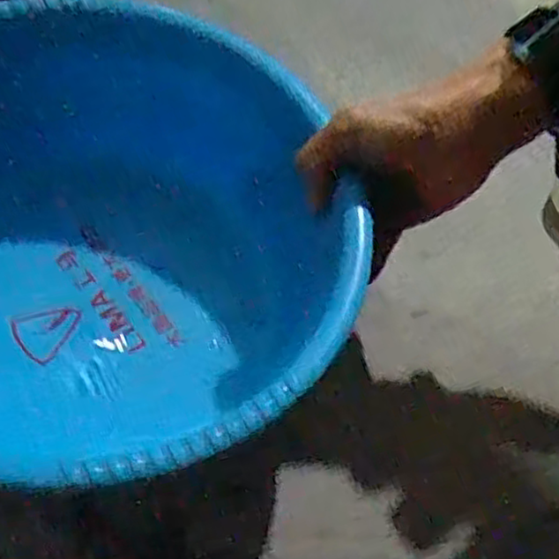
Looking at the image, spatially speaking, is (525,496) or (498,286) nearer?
(525,496)

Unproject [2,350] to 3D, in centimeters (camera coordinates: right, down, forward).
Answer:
(-18.9, 4.9, 45.9)

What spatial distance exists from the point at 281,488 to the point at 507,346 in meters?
0.21

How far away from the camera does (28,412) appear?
1.446 ft

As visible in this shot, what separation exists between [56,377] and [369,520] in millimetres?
228

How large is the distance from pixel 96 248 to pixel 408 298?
0.769 feet

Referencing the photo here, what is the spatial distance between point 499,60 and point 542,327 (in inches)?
8.71

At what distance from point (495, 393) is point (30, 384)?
0.33m

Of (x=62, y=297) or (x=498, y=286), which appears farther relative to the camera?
(x=498, y=286)

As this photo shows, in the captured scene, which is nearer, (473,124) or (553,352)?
(473,124)

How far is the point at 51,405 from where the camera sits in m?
0.44

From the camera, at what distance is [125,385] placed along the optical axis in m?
0.46

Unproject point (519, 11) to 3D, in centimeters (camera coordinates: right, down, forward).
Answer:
(25.7, -28.2, 83.1)

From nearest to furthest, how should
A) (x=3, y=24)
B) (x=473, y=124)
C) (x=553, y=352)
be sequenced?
(x=473, y=124) → (x=3, y=24) → (x=553, y=352)

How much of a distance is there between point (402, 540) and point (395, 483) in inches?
1.48

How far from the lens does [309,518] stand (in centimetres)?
43.3

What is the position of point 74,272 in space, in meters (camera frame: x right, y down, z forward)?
(-0.146, -0.004, 0.491)

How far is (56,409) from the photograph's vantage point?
0.44 meters

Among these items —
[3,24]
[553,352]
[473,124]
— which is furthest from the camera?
[553,352]

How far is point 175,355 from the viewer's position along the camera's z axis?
1.540 feet

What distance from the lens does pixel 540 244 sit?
1.902 ft

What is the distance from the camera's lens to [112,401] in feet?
1.47

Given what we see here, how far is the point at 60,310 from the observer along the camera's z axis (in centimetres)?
47.4
